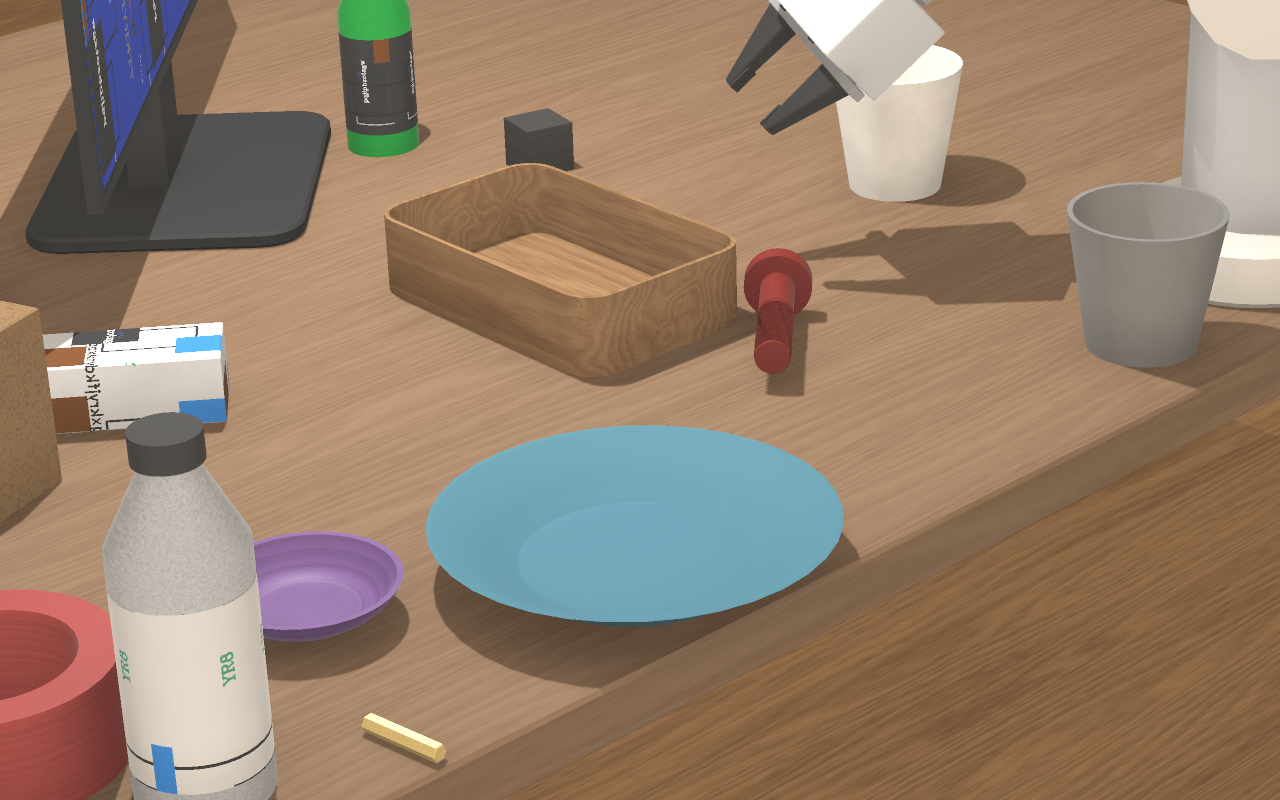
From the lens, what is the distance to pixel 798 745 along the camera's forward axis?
7.576 feet

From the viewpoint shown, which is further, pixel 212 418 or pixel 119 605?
pixel 212 418

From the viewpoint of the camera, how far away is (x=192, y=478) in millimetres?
1073

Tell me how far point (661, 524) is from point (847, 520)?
3.53 inches

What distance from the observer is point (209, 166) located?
177.1 cm

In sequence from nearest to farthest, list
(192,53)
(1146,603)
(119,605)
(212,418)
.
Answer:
(119,605) → (212,418) → (192,53) → (1146,603)

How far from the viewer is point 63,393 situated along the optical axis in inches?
56.57

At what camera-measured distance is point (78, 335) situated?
1468 millimetres

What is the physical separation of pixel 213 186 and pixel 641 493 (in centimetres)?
50.2

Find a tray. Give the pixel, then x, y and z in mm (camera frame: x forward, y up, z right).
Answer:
[568,256], at (1636, 84, -42)

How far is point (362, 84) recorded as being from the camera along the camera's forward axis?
178.5 cm

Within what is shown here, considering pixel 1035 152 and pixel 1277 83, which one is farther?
pixel 1035 152

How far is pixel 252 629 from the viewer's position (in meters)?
1.100

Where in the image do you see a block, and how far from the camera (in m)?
[539,139], 1.752 m

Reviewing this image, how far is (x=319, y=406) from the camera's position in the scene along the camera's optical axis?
4.816ft

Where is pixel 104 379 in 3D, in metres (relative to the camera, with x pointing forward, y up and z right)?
(1.436, 0.011, -0.277)

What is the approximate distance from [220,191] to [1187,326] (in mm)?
615

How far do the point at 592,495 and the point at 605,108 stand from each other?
57.9cm

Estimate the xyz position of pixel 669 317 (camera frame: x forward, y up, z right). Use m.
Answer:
(1.509, 0.045, 0.016)
